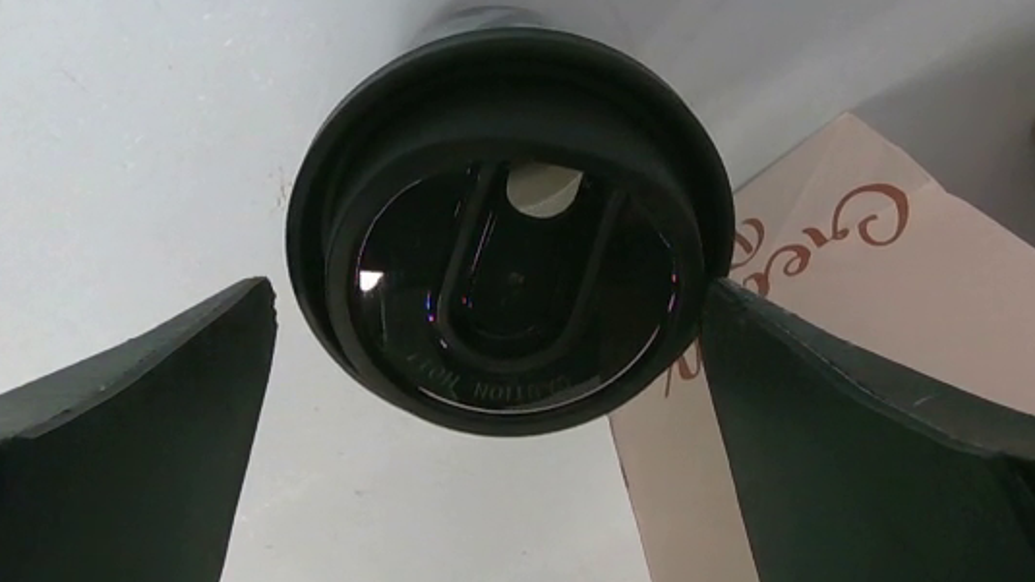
The real-world width of the black sip lid is close to 8 centimeters.
The range from the camera to the black sip lid is 14 centimeters.
